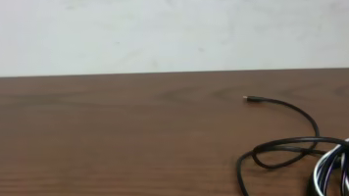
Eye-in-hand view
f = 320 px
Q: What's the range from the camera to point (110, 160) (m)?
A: 0.392
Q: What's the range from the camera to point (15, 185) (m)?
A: 0.364
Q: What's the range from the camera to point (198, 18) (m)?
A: 0.562
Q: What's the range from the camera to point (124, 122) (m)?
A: 0.470
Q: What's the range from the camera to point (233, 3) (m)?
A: 0.545
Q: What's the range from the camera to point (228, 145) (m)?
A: 0.400
